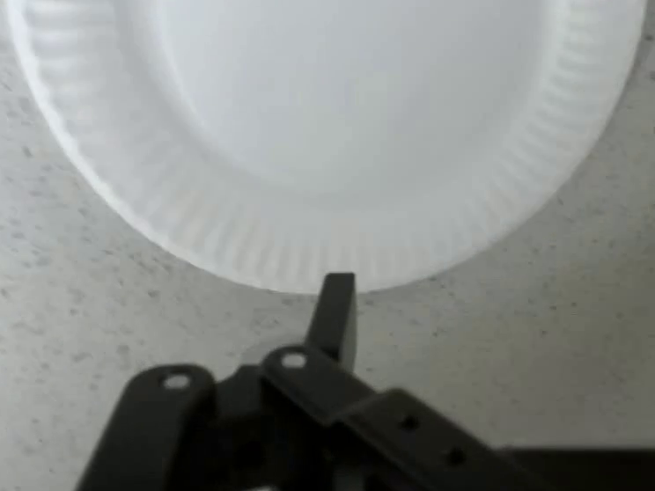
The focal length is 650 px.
> Say which is nearer to the lens: point x=651, y=343 or the plate near x=331, y=84. Answer in JSON.
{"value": "plate near x=331, y=84"}
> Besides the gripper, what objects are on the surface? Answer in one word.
Plate
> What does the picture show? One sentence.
A black gripper is in front of an empty white plate with a ridged rim on a speckled light-coloured surface.
> I'd like the distance from the camera to point x=193, y=360. (Unit: centimeters) Answer in JSON.
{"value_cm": 31.1}
